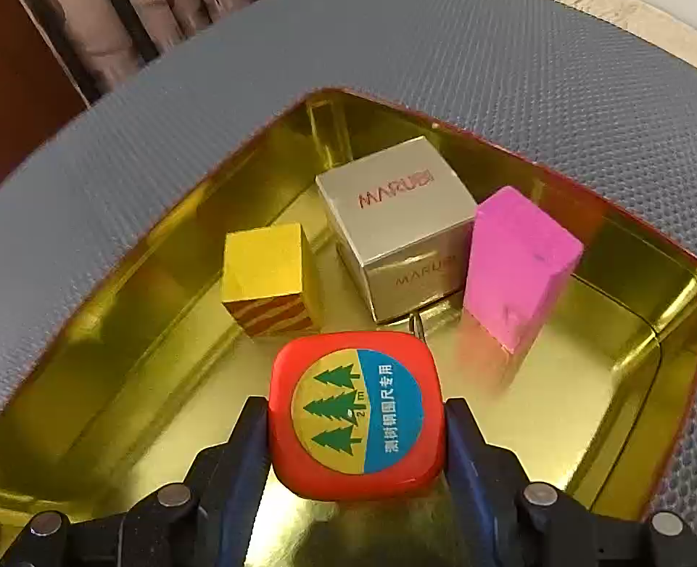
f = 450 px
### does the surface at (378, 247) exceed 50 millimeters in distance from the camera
Yes.

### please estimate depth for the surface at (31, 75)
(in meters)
0.529 meters.

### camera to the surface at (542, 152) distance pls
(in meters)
0.203 meters.

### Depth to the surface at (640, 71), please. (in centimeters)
22.5 centimeters.

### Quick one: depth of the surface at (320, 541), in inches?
5.4 inches.

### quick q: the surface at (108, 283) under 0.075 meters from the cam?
No.

